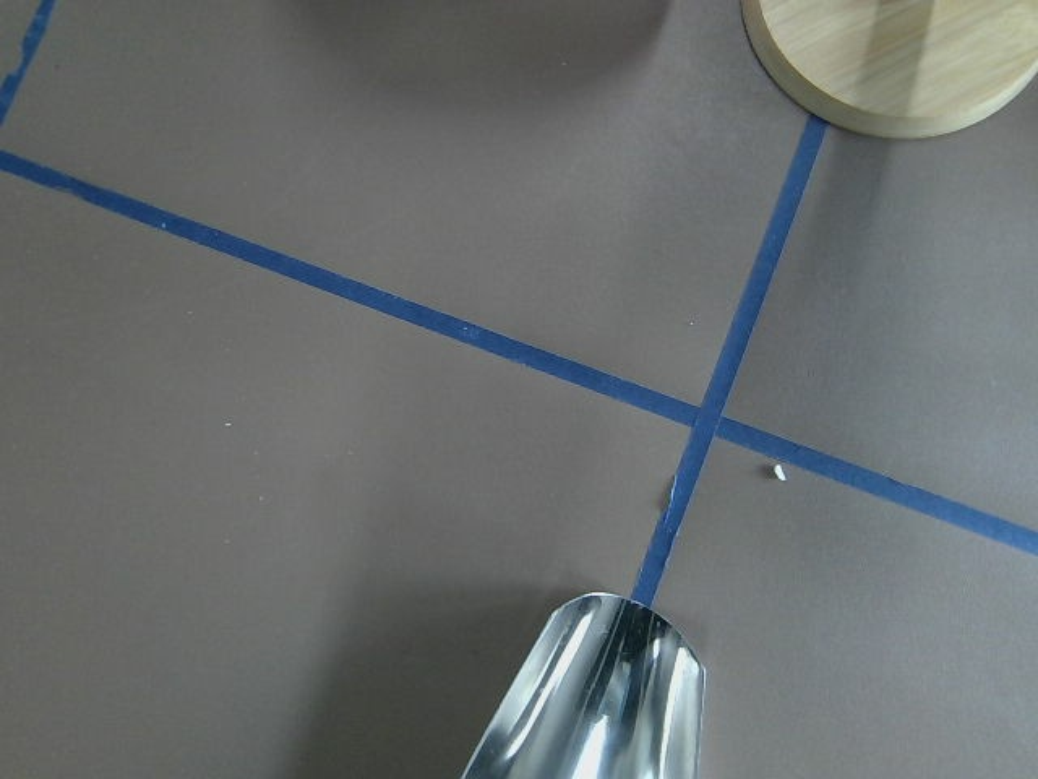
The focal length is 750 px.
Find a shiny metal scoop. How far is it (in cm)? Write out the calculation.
Position in the image: (604, 701)
Edge pixels: (511, 686), (703, 686)
Apparent span = 703 - 511 = 192 px
Real span ~ 8.6 cm
Depth = focal length * real span / apparent span = 750 * 8.6 / 192 = 33.6 cm
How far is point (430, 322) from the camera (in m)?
0.36
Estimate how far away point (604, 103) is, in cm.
37.3
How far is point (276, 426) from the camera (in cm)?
36.5
